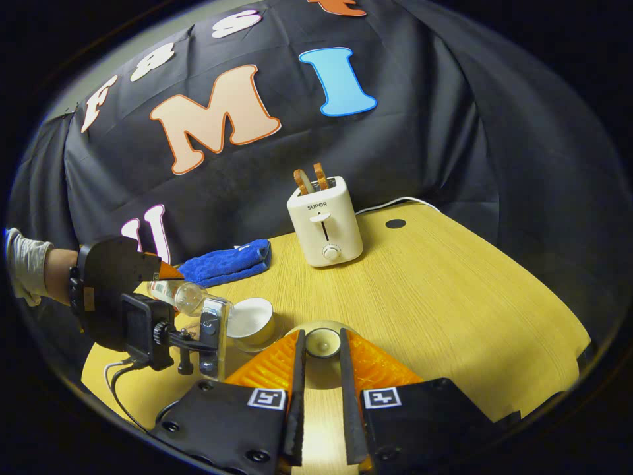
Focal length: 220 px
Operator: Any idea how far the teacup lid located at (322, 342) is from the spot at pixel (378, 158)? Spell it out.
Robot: five hundred sixty-six millimetres
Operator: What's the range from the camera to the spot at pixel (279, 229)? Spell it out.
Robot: seven hundred millimetres
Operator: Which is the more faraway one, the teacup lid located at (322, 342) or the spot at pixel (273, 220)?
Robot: the spot at pixel (273, 220)
